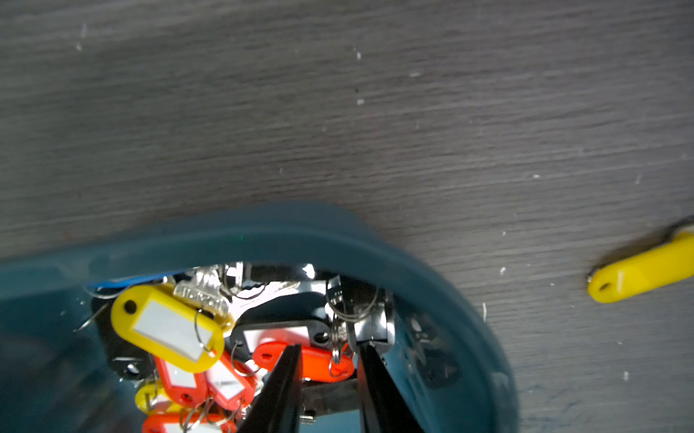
Is the small yellow-tagged key near (153,320) at a distance of less than 4.2 centimeters from the tips of the gripper fingers?
No.

